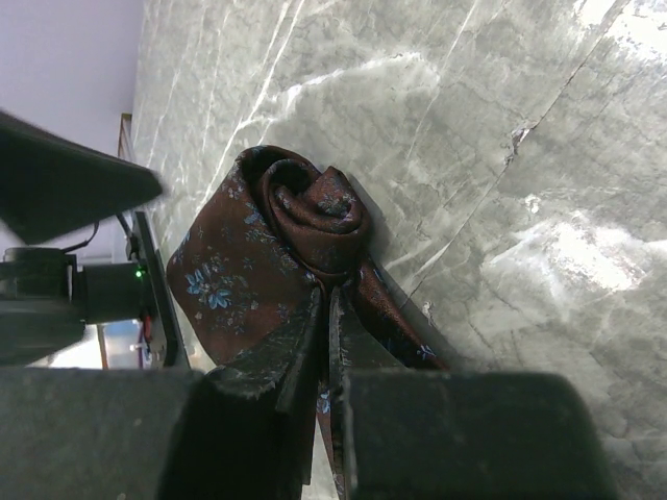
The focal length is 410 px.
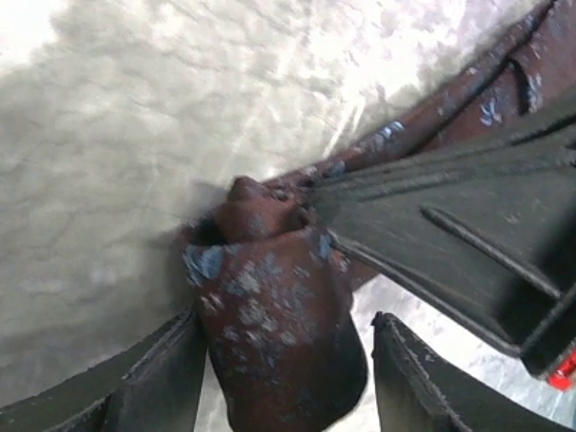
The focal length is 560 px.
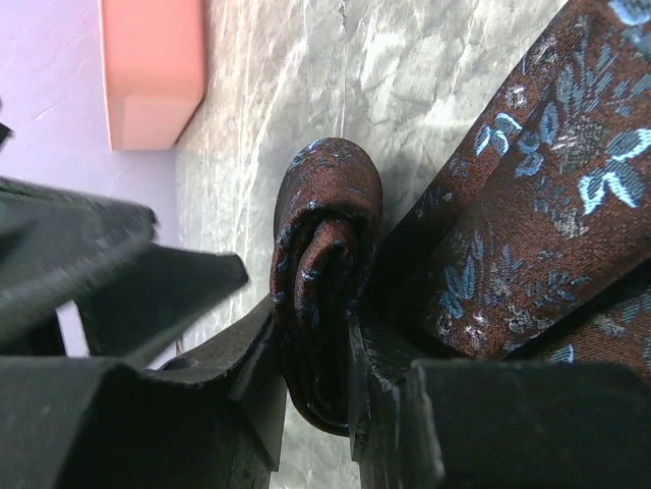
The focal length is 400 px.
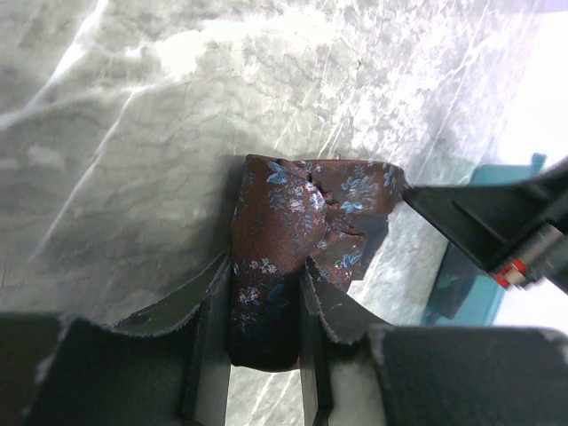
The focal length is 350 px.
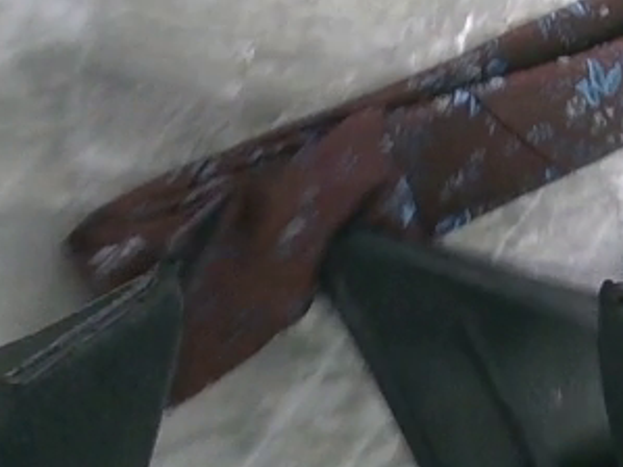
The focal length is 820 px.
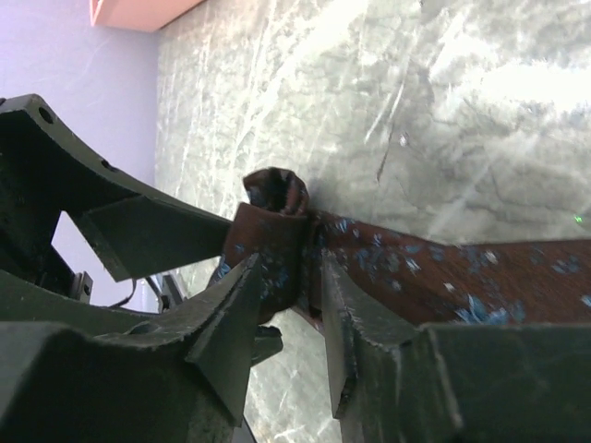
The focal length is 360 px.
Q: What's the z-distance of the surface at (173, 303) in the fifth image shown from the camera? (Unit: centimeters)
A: 15.2 centimeters
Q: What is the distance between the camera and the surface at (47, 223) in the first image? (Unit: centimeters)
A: 18.1 centimeters
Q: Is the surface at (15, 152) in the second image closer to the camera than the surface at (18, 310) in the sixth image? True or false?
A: false
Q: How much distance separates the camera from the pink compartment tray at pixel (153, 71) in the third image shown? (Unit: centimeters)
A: 34.1 centimeters
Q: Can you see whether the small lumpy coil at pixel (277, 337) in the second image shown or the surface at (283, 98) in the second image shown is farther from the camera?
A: the surface at (283, 98) in the second image shown
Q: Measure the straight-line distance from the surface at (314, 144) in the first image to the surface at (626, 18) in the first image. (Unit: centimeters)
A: 12.0 centimeters
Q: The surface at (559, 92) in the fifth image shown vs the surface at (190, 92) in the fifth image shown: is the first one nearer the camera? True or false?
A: false
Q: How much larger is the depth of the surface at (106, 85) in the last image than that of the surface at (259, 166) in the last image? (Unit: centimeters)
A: 29.9 centimeters
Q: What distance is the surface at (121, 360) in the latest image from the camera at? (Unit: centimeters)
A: 4.4 centimeters
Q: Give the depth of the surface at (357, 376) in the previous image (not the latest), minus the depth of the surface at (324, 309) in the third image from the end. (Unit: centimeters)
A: 13.3 centimeters
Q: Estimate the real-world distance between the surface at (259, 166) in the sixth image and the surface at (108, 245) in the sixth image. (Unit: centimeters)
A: 11.5 centimeters
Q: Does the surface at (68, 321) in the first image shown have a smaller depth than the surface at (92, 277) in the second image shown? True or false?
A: false
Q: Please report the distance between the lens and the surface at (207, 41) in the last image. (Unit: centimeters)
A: 34.5 centimeters
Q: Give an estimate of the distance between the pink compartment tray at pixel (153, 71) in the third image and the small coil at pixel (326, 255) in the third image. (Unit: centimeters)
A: 33.1 centimeters
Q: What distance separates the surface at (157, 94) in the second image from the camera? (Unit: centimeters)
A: 14.4 centimeters
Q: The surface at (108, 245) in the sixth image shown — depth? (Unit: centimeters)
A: 18.1 centimeters
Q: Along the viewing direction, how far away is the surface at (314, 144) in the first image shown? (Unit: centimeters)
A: 17.9 centimeters
